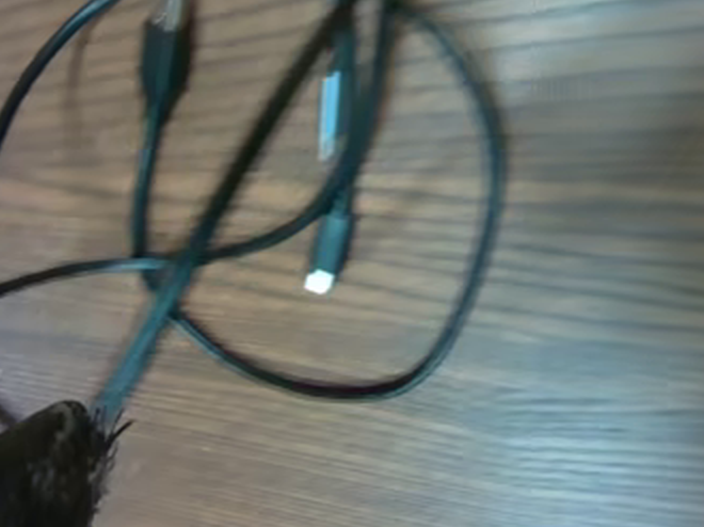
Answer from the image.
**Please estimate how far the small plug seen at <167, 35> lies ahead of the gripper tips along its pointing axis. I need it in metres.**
0.168

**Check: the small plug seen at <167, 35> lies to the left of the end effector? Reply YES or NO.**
YES

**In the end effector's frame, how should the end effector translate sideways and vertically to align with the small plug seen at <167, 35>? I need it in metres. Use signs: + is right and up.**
(-0.102, 0.020)

